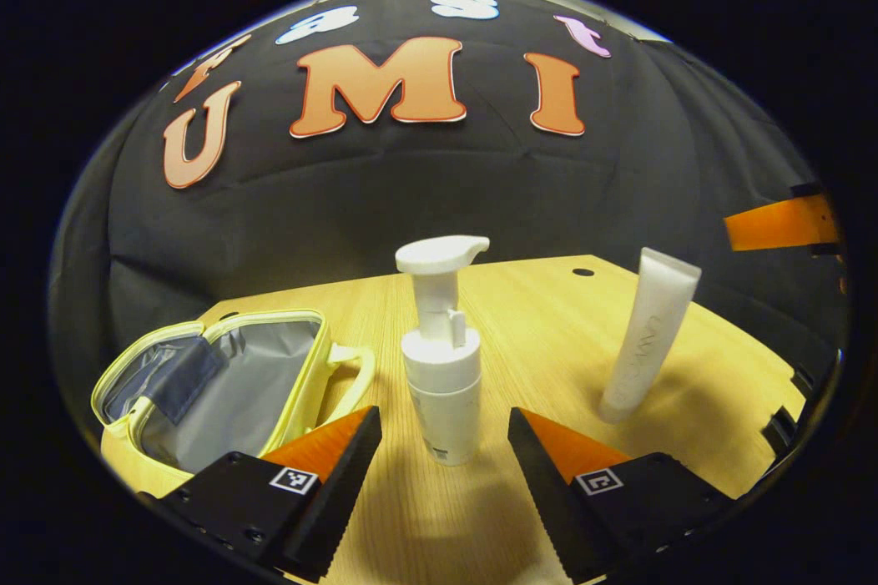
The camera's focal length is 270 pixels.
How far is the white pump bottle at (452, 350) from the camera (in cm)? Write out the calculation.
Real size ≈ 3.9 cm
Endpoints: (401, 347), (480, 352)
Size in pixels = √((480 - 401)² + (352 - 347)²) = 79 px
Distance = focal length × real size / size in pixels = 270 × 3.9 / 79 = 13.3 cm
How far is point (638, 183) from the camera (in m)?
0.607
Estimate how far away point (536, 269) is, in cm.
63.4
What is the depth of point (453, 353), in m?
0.127
